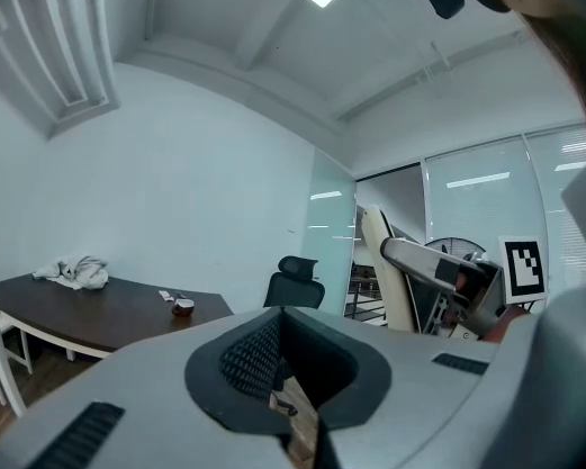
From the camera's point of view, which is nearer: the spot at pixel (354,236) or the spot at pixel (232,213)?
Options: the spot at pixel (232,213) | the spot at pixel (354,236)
the spot at pixel (232,213)
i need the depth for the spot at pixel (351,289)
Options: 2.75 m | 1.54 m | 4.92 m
2.75 m
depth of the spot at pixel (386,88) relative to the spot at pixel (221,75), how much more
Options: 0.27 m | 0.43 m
0.43 m
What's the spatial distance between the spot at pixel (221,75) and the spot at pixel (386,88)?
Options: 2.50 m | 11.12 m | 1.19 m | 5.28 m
2.50 m
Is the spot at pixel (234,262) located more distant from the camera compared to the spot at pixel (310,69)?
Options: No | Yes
No
